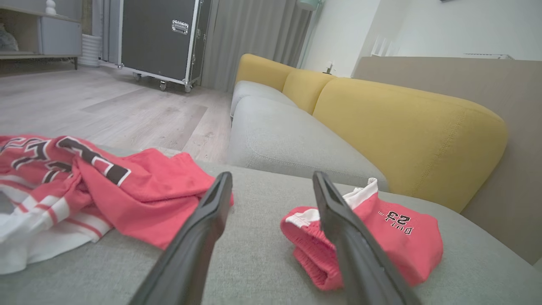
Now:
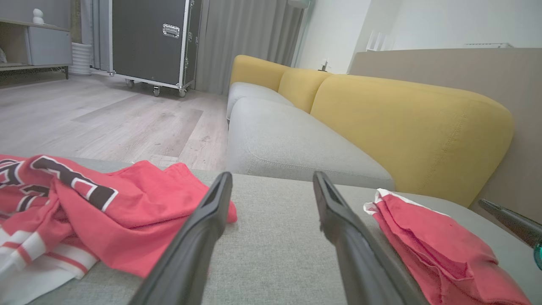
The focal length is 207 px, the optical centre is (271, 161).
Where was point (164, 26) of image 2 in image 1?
[173, 22]
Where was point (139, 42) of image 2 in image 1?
[149, 36]
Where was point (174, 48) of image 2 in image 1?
[182, 44]
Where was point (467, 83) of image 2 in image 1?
[466, 92]
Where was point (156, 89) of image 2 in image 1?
[162, 83]
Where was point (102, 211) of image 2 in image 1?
[118, 185]
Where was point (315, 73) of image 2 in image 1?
[320, 75]
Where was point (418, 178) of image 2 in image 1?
[411, 181]
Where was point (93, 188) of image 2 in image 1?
[110, 166]
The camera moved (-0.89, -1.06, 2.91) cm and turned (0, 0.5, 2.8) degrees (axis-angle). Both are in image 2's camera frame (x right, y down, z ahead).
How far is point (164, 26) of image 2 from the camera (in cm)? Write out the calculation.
Match in image 1: (173, 22)
Lens distortion: small
Corrected for the turn = (173, 22) rotated by (0, -0.5, -2.8) degrees = (164, 26)
Shift in x = 164 - 164 = 0 px, too small to triangulate
Depth ≈ 202.2 cm
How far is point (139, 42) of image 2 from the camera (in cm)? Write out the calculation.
Match in image 1: (149, 36)
Lens distortion: small
Corrected for the turn = (149, 36) rotated by (0, -0.5, -2.8) degrees = (141, 42)
Shift in x = 141 - 139 = 2 px, too small to triangulate
Depth ≈ 204.0 cm
